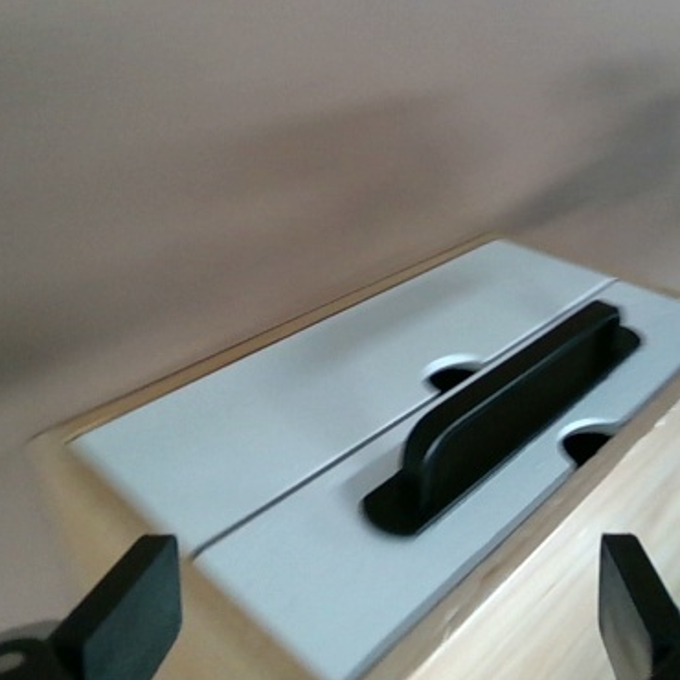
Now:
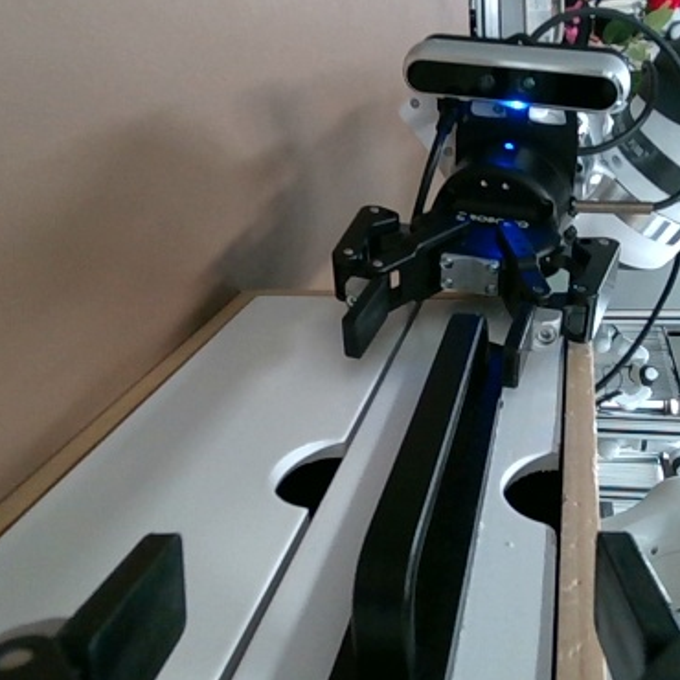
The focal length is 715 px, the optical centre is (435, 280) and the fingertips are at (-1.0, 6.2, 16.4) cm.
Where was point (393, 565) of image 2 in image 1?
[432, 434]
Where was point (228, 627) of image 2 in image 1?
[356, 435]
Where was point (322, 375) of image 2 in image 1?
[503, 312]
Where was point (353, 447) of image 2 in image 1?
[486, 367]
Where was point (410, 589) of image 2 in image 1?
[435, 450]
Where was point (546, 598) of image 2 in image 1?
[535, 501]
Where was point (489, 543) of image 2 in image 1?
[525, 459]
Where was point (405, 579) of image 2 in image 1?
[433, 443]
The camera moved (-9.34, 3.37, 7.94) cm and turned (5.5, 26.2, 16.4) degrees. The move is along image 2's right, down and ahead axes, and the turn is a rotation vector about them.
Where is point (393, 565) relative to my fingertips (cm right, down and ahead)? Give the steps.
Same point in image 1: (432, 434)
Lens distortion: small
Corrected for the turn = (432, 434) rotated by (-5.5, -26.2, -16.4) degrees = (143, 572)
Disparity in x = 143 − 393 = -250 px
Pixels from centre = 143 − 435 = -292 px
Depth = (focal length × move right − pixels from centre × move ahead) ÷ disparity = (715 × (-9.34) − (-292) × 7.94) ÷ (-250) = (-6678.1 − (-2318.48)) ÷ (-250) = -4359.62 ÷ (-250) = 17.4 cm
Right of the camera = (x − centre x) × depth ÷ focal length = (393 − 435) × 17.4 ÷ 715 = -1.0 cm
Down from the camera = (y − centre y) × depth ÷ focal length = (565 − 280) × 17.4 ÷ 715 = 6.9 cm
Offset = (right, down, depth) − fingertips = (-1.0, 6.9, 17.4) − (-1.0, 6.2, 16.4) = (0.0, 0.7, 1.0) cm
Would the fingertips close on that exact spot? maybe
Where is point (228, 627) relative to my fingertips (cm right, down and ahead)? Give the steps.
Same point in image 1: (356, 435)
Lens distortion: small
Corrected for the turn = (356, 435) rotated by (-5.5, -26.2, -16.4) degrees = (49, 613)
Disparity in x = 49 − 228 = -179 px
Pixels from centre = 49 − 435 = -386 px
Depth = (focal length × move right − pixels from centre × move ahead) ÷ disparity = (715 × (-9.34) − (-386) × 7.94) ÷ (-179) = (-6678.1 − (-3064.84)) ÷ (-179) = -3613.26 ÷ (-179) = 20.2 cm
Right of the camera = (x − centre x) × depth ÷ focal length = (228 − 435) × 20.2 ÷ 715 = -5.8 cm
Down from the camera = (y − centre y) × depth ÷ focal length = (627 − 280) × 20.2 ÷ 715 = 9.8 cm
Offset = (right, down, depth) − fingertips = (-5.8, 9.8, 20.2) − (-1.0, 6.2, 16.4) = (-4.8, 3.6, 3.8) cm
Would the fingertips close on that exact spot? no
